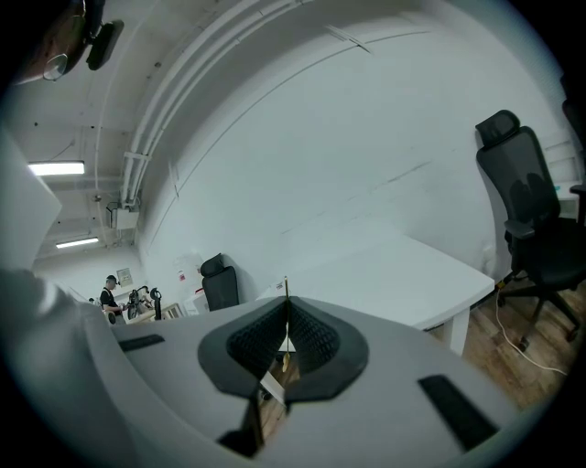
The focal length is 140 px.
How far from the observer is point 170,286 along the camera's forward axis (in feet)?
6.992

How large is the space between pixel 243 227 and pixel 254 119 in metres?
0.922

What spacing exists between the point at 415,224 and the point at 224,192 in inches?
56.53

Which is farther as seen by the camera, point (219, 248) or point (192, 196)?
point (192, 196)

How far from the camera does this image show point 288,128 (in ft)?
2.785

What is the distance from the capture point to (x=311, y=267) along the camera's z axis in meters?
0.908

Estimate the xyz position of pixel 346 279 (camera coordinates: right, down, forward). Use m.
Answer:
(0.228, 0.202, 0.537)

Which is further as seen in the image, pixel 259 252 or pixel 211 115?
pixel 211 115

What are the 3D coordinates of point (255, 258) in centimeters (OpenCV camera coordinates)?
(-29.3, 22.2, 109.2)

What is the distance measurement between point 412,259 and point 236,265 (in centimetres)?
125.1

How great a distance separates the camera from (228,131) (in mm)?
1070

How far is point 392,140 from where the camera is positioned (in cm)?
61.4

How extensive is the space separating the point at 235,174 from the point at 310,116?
2.417 feet

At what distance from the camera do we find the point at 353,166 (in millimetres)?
728

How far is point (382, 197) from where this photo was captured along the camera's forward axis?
27.17 inches

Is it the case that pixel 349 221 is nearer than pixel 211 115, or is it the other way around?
pixel 349 221

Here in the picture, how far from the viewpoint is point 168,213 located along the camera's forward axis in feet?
5.724

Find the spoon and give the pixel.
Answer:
[287, 290]
